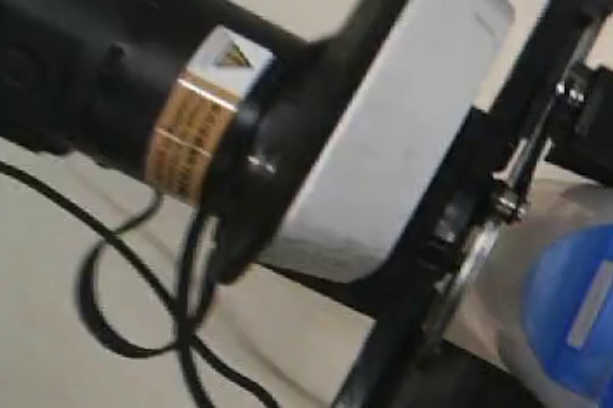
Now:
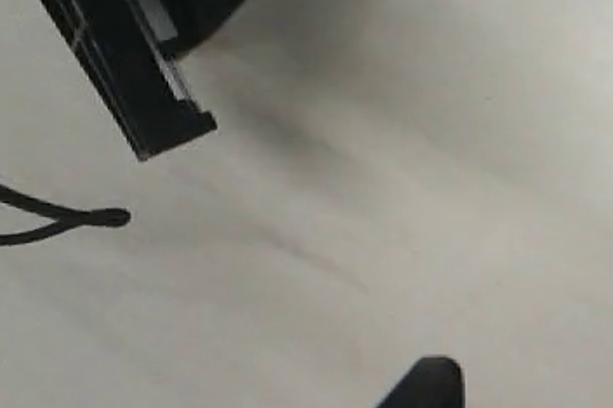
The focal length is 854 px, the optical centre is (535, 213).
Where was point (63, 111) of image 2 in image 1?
hidden
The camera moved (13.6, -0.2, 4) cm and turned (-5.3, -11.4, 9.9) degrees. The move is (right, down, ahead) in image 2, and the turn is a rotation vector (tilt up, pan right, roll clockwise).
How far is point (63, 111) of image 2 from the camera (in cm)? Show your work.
In image 1: hidden, so can't triangulate
Depth by eye ≈ 36.9 cm
